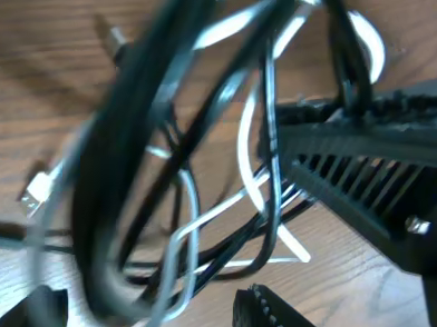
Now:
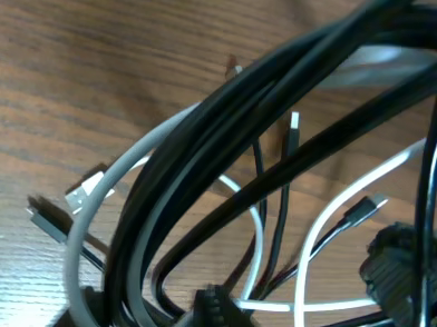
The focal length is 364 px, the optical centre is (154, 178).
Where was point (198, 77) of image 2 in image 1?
[81, 56]
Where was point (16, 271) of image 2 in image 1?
out of view
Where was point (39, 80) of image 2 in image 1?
out of view
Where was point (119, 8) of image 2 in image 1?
out of view
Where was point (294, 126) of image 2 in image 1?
hidden
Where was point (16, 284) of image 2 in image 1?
out of view
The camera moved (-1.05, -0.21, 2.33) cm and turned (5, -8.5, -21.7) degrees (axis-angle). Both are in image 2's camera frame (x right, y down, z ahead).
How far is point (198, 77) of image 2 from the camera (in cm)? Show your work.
Match in image 1: (81, 56)
Lens distortion: small
With the camera's turn undone = (81, 56) rotated by (-5, 8.5, 21.7) degrees = (178, 83)
Parallax in x = 178 - 198 = -20 px
Pixels from centre = 178 - 154 = 24 px
Depth = (focal length · move right - pixels from centre · move ahead) / parallax = (364 · (-1.05) - 24 · 2.33) / (-20) = (-382.2 - 55.92) / (-20) = -438.12 / (-20) = 21.9 cm
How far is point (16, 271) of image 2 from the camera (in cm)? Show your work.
Match in image 1: out of view, so can't triangulate
Estimated depth ≈ 20.2 cm
